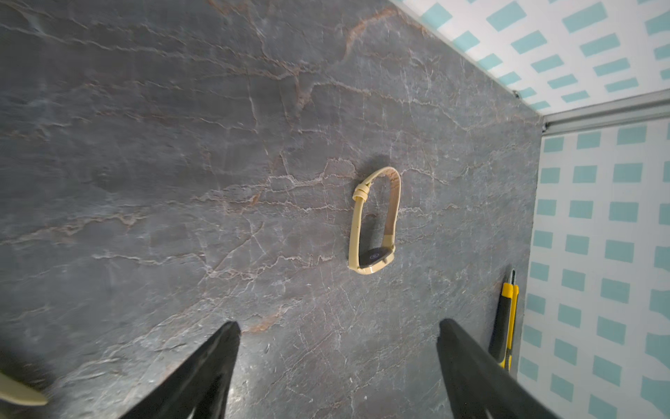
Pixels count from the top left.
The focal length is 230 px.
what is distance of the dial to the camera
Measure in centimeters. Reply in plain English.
That's 20.2 cm.
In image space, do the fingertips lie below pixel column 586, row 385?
No.
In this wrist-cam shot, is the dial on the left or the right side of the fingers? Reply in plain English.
Right!
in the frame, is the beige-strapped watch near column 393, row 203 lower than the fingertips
No.
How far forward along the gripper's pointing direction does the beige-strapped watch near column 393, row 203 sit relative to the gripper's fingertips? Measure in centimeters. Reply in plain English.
13.3 cm.
